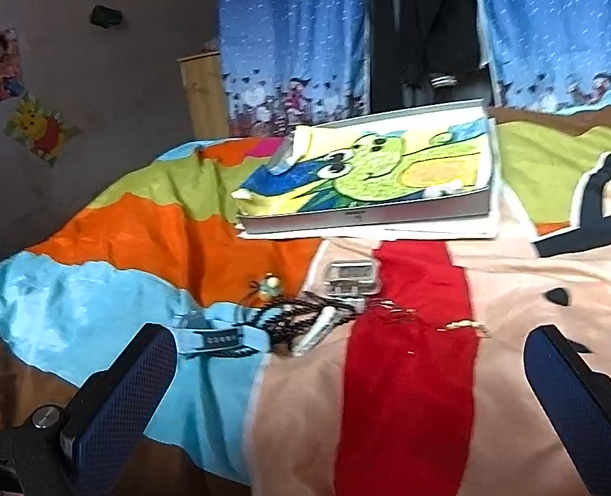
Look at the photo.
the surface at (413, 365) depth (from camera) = 328 millimetres.
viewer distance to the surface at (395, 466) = 250 millimetres.
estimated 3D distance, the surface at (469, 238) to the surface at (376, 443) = 295 millimetres.
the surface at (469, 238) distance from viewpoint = 475 millimetres.
